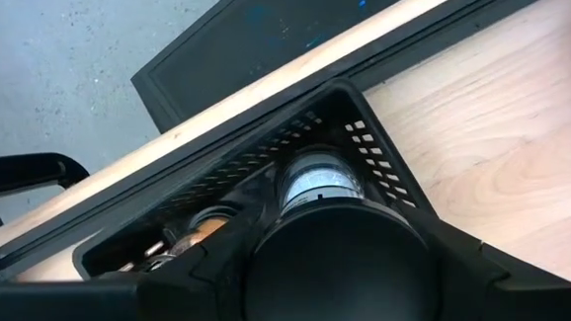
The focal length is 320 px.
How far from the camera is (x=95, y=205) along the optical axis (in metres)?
0.195

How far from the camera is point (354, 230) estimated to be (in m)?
0.067

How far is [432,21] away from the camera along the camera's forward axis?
143mm

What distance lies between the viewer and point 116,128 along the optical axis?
44.71 inches

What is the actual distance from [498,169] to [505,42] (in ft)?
0.212

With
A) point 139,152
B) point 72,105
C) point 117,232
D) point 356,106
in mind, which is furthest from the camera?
point 72,105

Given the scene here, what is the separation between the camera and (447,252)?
0.070 metres

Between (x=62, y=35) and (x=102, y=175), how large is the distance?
3.937ft

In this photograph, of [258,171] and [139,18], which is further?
[139,18]

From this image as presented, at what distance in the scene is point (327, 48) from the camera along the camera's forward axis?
162 millimetres

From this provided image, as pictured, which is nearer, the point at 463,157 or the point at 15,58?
the point at 463,157

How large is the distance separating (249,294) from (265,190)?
0.103 metres

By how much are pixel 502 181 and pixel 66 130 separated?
1358mm

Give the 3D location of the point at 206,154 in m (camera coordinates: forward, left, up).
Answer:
(0.180, 0.044, 0.003)

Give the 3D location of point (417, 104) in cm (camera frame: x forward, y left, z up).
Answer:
(16.5, -7.0, 3.0)

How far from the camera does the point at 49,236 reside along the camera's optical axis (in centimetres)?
20.4

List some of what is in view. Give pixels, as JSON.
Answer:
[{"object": "black-capped sand timer", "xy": [319, 184]}]

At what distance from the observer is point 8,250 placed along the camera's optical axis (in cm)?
20.6
